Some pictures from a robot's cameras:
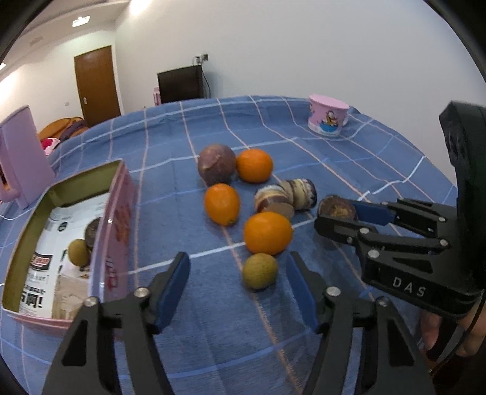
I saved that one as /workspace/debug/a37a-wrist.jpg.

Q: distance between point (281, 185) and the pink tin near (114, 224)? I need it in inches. Roughly 6.4 inches.
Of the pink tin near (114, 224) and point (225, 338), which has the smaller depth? Point (225, 338).
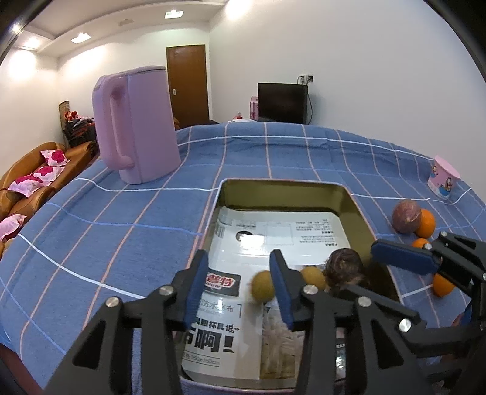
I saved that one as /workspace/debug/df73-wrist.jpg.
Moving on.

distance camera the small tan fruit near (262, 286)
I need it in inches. Roughly 5.0 inches.
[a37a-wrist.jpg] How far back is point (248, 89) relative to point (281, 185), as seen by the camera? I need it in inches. Roughly 40.6 inches.
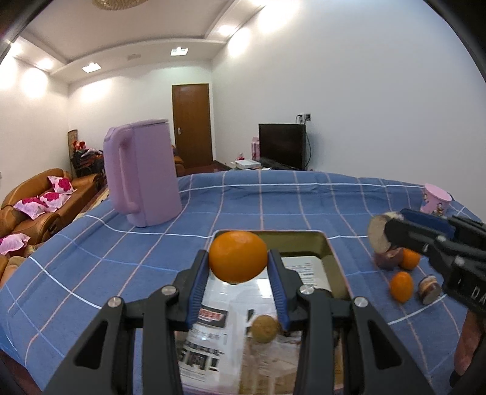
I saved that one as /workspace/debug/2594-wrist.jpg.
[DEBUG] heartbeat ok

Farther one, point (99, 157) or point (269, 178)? Point (99, 157).
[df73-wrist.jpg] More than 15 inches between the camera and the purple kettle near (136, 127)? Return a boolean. False
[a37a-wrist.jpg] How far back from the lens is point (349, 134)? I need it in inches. Roughly 15.0 inches.
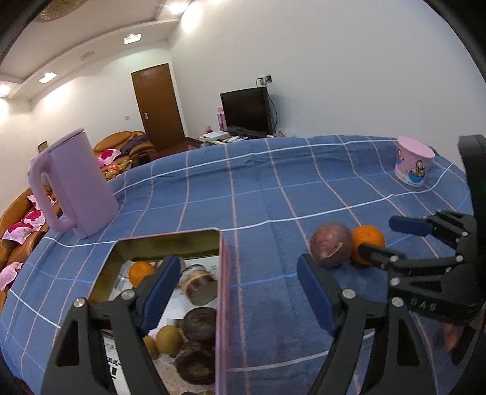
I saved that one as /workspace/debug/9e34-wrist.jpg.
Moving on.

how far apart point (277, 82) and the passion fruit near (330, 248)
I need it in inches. Roughly 63.6 inches.
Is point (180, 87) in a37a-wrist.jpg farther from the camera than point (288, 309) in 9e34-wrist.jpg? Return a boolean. True
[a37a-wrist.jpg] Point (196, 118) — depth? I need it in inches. Roughly 14.8 inches.
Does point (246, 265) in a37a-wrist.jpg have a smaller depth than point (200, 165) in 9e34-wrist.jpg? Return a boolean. True
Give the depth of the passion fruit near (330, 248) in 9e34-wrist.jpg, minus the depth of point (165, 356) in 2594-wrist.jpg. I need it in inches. 4.6 inches.
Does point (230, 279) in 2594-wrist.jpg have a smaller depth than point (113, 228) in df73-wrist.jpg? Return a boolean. True
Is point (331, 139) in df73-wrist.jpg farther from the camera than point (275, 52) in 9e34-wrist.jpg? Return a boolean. False
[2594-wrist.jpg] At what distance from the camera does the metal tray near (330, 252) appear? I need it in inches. Roughly 7.9 inches.
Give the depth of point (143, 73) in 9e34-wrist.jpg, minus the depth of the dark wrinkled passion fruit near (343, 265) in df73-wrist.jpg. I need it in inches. 108.9 inches.
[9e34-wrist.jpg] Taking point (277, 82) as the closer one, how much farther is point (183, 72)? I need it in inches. Roughly 60.4 inches.
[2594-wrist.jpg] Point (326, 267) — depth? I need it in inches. Roughly 8.3 inches.
